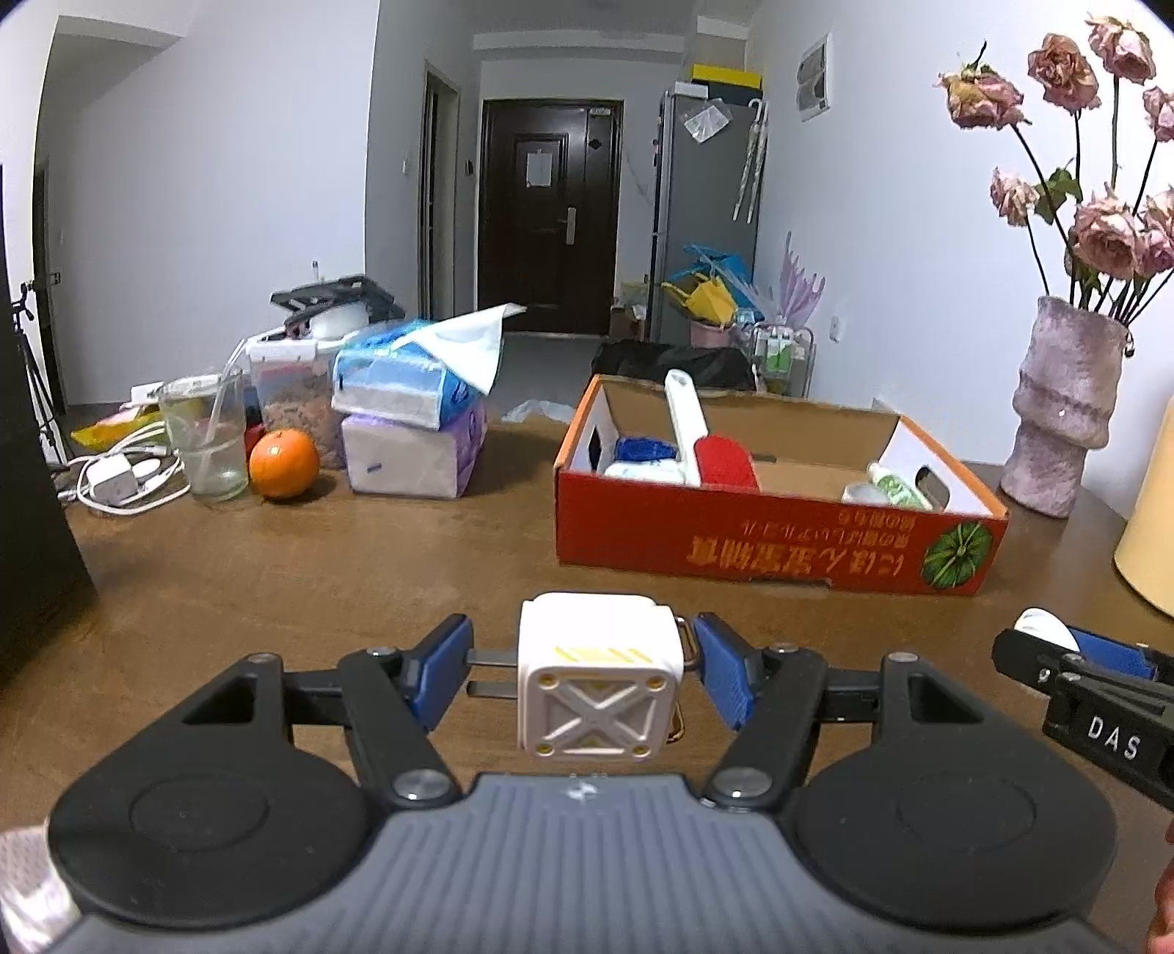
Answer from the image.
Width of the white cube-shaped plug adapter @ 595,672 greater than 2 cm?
Yep.
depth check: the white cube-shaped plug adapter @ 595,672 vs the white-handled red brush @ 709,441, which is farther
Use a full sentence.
Between the white cube-shaped plug adapter @ 595,672 and the white-handled red brush @ 709,441, the greater distance from the camera belongs to the white-handled red brush.
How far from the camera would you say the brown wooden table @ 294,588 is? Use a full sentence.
From where the picture was taken, the brown wooden table @ 294,588 is about 32.2 cm away.
